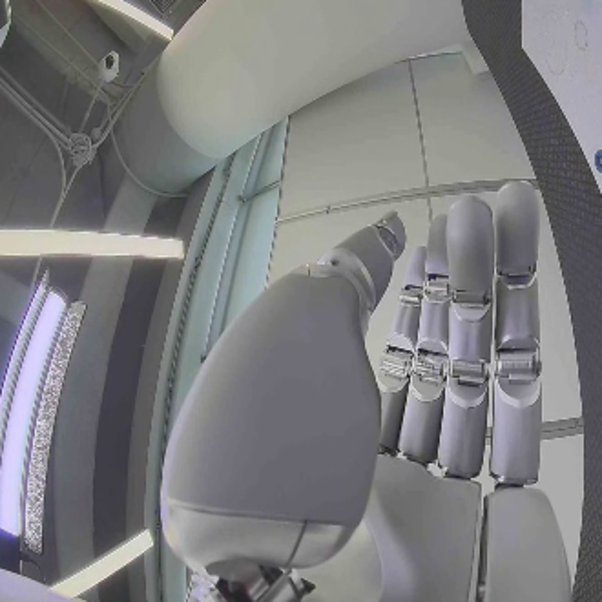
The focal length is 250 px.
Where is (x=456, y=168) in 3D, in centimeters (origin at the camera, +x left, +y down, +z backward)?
(-68.4, -49.5, -91.8)

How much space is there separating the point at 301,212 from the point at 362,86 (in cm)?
83.4

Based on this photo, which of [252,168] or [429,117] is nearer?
[429,117]

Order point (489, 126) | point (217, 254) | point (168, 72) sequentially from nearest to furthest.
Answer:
point (489, 126)
point (168, 72)
point (217, 254)

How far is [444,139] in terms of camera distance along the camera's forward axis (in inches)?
38.70

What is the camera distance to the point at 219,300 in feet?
6.283

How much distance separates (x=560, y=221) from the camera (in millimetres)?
189

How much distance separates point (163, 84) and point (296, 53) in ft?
2.574

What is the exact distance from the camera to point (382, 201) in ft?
3.527

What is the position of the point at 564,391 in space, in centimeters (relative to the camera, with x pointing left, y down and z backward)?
(-85.3, 24.3, -49.0)

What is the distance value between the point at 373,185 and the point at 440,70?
0.814 m

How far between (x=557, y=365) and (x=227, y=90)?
184.0cm

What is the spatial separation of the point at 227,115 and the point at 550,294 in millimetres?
1779

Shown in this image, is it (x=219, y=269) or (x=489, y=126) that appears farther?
(x=219, y=269)

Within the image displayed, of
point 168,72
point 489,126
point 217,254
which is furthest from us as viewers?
point 217,254

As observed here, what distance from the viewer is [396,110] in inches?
46.37

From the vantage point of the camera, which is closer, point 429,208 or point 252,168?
point 429,208

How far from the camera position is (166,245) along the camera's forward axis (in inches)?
51.19

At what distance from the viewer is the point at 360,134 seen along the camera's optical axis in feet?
4.136

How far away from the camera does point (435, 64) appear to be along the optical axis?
112.9 cm

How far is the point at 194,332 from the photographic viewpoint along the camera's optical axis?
1.724 metres

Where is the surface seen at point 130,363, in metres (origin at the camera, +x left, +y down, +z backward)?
(1.138, 0.314, -1.455)

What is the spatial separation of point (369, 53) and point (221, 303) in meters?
1.651
